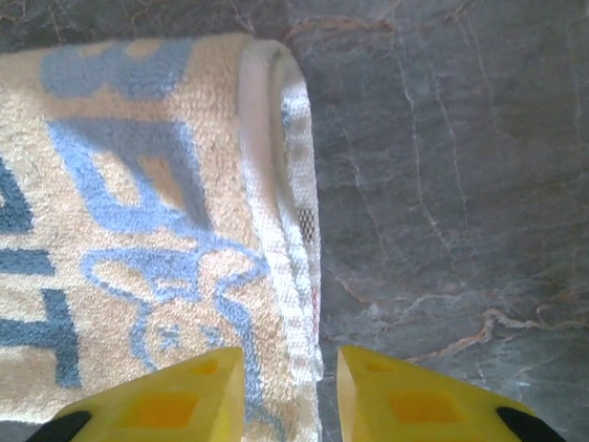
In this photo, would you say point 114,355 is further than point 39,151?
Yes

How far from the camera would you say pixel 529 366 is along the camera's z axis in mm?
123

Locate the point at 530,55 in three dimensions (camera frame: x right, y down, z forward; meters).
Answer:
(0.058, -0.041, 0.099)

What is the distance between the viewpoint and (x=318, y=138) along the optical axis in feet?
0.382

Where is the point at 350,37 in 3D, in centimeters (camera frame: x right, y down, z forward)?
(1.5, -4.8, 10.7)

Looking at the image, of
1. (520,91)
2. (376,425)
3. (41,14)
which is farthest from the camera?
(41,14)

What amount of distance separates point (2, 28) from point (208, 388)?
0.132 meters

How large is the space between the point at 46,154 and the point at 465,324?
0.127 m

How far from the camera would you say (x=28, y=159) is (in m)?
0.106

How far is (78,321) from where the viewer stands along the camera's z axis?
0.429 feet

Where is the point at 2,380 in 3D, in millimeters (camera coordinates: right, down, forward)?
(-100, 55, 140)

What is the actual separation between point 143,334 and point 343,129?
0.086 metres

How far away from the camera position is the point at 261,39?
11.2 cm

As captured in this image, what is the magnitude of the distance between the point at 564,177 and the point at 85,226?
0.428 ft

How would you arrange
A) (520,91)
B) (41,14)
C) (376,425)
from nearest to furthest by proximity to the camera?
(376,425) < (520,91) < (41,14)

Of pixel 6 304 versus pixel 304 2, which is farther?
pixel 6 304

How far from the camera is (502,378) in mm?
126

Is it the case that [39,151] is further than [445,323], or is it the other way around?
[445,323]

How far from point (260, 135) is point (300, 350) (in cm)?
6.0

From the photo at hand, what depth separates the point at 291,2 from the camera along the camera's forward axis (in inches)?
4.21

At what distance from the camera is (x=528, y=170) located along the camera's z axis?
4.22 inches

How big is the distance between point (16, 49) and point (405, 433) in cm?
15.2

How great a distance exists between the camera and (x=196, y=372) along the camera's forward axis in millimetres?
78
